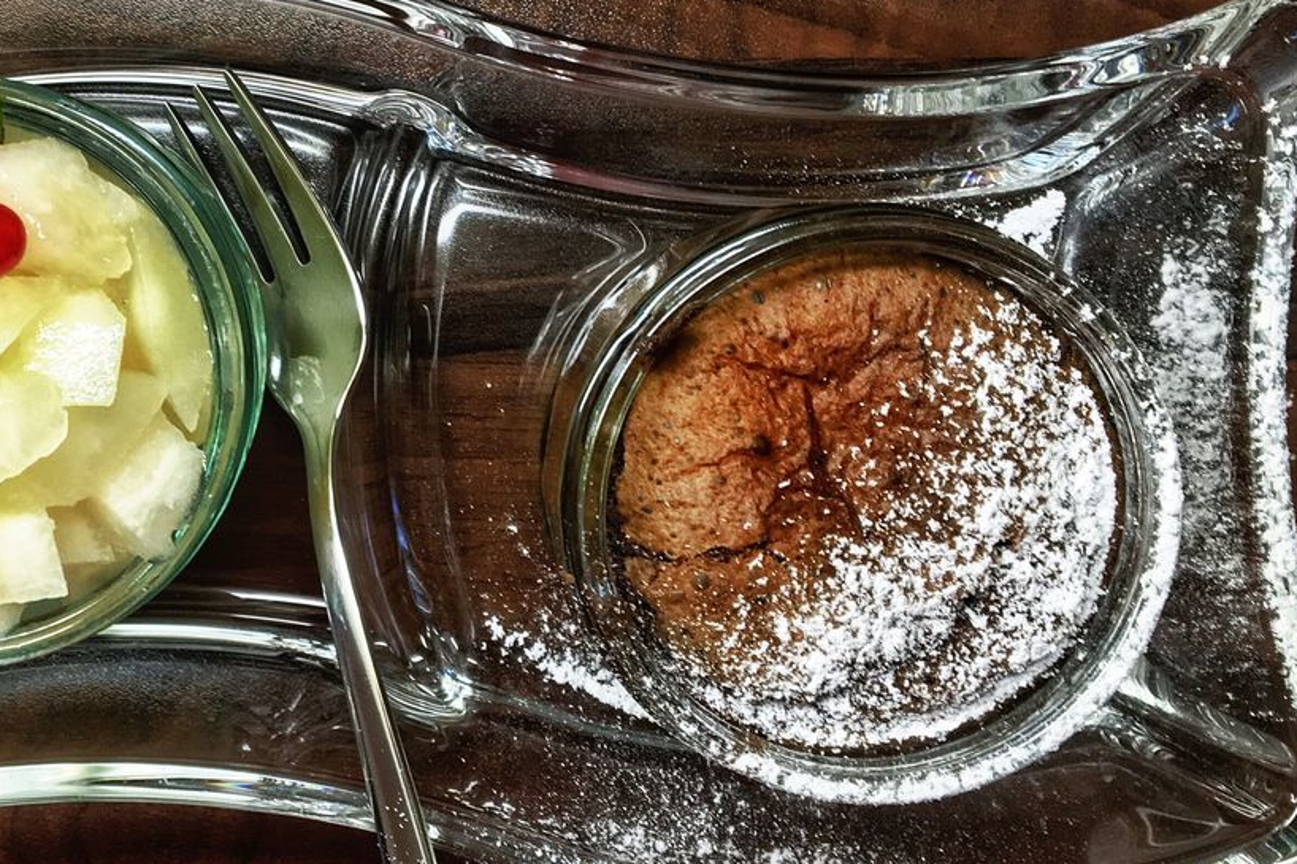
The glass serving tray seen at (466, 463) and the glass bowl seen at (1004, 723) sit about 8.5 cm from each other.
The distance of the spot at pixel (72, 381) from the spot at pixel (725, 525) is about 9.3 cm.
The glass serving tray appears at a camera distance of 27.9 cm.
